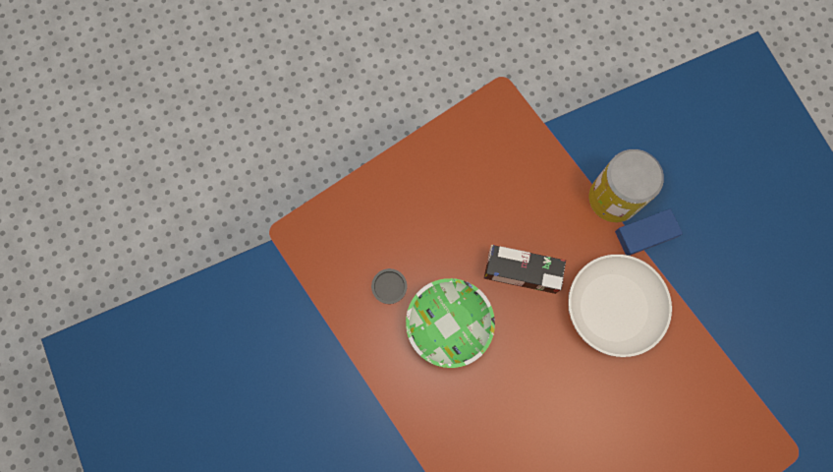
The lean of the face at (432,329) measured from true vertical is 89°.
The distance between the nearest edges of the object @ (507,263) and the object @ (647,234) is 9.3 centimeters.
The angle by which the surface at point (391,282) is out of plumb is 90°.
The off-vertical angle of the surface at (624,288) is 90°.
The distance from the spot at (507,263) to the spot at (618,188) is 17.6 centimeters.
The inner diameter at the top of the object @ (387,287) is 4.3 centimeters.
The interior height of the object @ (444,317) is 3.3 centimeters.
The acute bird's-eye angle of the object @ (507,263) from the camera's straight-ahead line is 77°.
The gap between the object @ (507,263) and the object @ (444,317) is 2.2 centimeters.
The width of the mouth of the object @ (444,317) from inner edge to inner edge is 11.0 centimeters.
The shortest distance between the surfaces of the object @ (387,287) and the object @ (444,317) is 2.4 centimeters.
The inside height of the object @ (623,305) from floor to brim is 3.0 centimeters.
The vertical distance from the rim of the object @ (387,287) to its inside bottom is 0.7 centimeters.
